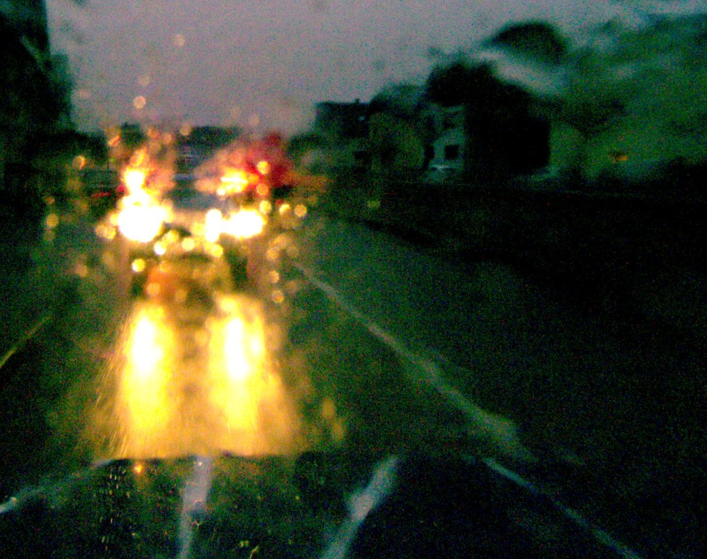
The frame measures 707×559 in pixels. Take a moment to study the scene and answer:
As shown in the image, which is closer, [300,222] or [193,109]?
[193,109]

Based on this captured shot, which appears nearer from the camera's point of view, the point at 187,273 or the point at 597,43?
the point at 187,273

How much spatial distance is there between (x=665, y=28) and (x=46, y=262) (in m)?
31.4

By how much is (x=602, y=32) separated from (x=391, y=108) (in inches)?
1088

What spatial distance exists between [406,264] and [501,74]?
4170 cm

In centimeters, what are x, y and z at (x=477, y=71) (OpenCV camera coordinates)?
(942, -1676, 4691)

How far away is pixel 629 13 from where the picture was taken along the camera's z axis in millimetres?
31811

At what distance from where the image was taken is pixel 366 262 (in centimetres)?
1034

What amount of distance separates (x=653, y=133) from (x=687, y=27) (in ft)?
17.3

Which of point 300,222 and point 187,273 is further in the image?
point 300,222

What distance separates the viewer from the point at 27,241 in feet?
37.3

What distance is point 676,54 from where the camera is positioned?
30045mm

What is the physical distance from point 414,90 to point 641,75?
30.9m

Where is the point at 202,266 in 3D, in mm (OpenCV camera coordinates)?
(-2300, -154, 8201)

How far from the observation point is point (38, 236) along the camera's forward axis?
41.2 feet

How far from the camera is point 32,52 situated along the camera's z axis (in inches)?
816

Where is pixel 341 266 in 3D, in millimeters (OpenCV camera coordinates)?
(-325, -226, 9836)

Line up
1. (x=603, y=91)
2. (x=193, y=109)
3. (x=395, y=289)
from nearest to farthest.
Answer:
(x=193, y=109)
(x=395, y=289)
(x=603, y=91)

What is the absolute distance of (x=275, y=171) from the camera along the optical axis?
1830 centimetres

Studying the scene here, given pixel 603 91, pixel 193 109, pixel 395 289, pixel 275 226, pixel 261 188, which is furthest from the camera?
pixel 603 91

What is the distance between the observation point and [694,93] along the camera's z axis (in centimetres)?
2967

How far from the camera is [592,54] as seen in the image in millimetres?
34462

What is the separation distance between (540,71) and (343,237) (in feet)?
126
